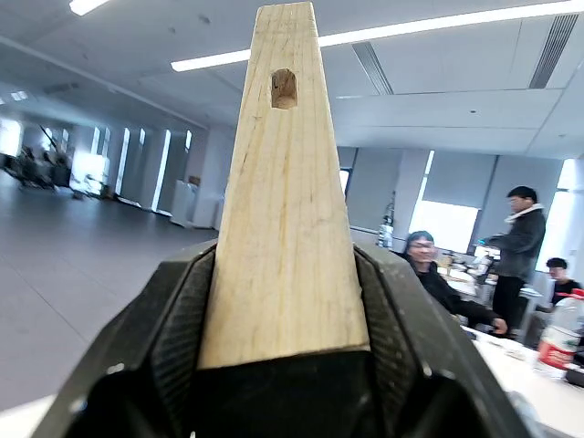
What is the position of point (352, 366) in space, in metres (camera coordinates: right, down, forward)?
(0.014, 0.031, 0.064)

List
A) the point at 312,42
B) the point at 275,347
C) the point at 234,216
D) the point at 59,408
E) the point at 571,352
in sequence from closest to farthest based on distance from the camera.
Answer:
the point at 59,408
the point at 275,347
the point at 234,216
the point at 312,42
the point at 571,352

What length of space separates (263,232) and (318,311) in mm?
28

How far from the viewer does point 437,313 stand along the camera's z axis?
5.8cm

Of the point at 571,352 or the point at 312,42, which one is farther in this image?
the point at 571,352

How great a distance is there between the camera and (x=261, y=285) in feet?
0.24

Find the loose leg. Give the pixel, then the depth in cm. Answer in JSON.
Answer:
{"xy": [282, 173], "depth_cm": 9.4}

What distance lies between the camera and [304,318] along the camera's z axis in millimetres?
69

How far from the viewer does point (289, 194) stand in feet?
0.29

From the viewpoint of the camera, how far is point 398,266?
0.226 feet

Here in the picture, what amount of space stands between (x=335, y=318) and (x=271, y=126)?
7.4 centimetres

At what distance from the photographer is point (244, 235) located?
83 millimetres

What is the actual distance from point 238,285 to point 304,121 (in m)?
0.07

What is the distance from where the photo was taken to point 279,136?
10.2 centimetres

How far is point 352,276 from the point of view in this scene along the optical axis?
2.94 inches

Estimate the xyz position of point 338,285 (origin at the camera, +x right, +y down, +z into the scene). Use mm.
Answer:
(13, 14, 73)

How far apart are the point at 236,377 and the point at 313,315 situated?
0.075ft

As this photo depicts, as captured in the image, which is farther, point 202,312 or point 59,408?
point 202,312
